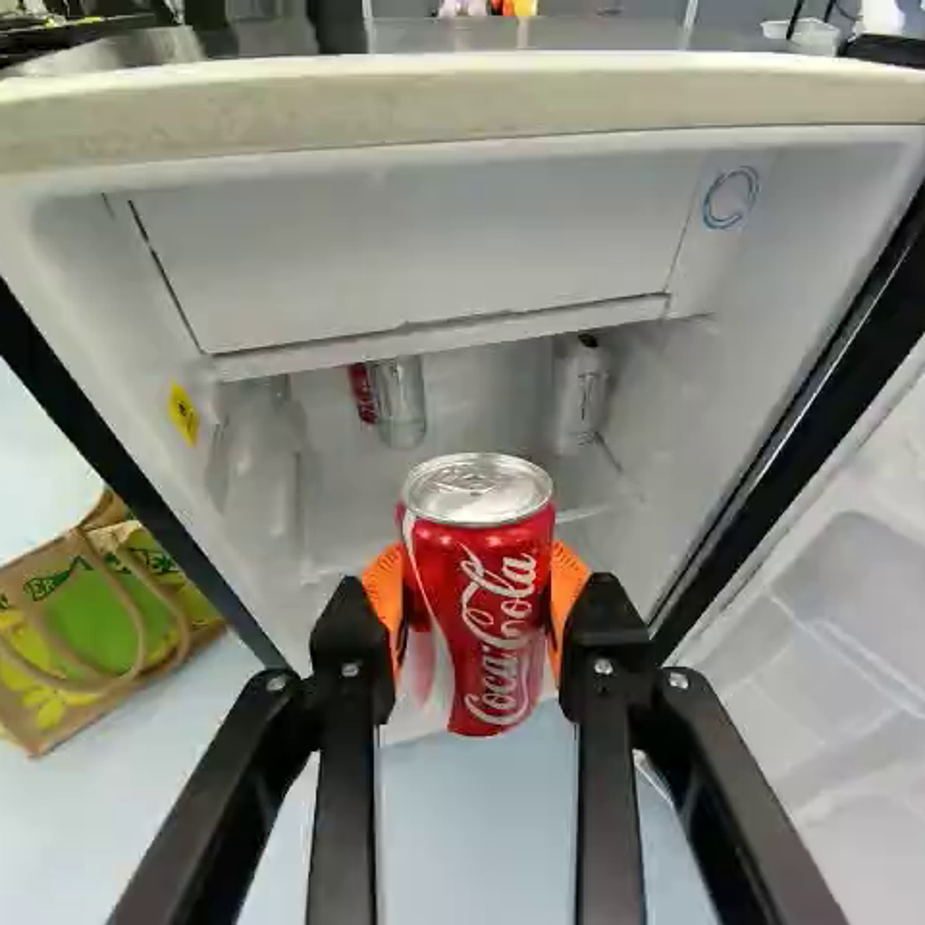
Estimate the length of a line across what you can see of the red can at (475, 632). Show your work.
Physical size ≈ 11.4 cm
Endpoints: (475, 453), (475, 735)
Apparent size = 735 - 453 = 282 px
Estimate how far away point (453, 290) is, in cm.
29.6
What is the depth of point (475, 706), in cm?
18.1
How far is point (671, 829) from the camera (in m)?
0.662
